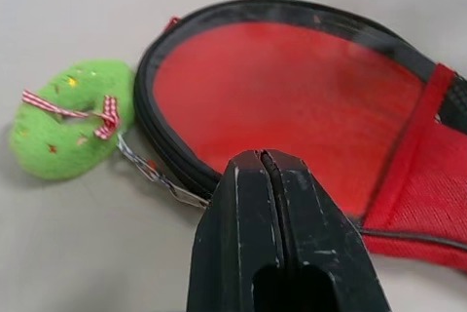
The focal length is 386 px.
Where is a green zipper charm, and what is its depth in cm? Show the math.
Location: (68, 130)
Endpoints: (15, 155), (133, 88)
Size in the image = √((133 - 15)² + (155 - 88)²) = 136 px
True size ≈ 6.5 cm
Depth = focal length · true size / size in the image = 386 · 6.5 / 136 = 18.4 cm
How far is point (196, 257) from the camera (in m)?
0.067
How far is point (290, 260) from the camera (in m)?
0.060
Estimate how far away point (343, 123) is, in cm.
20.7
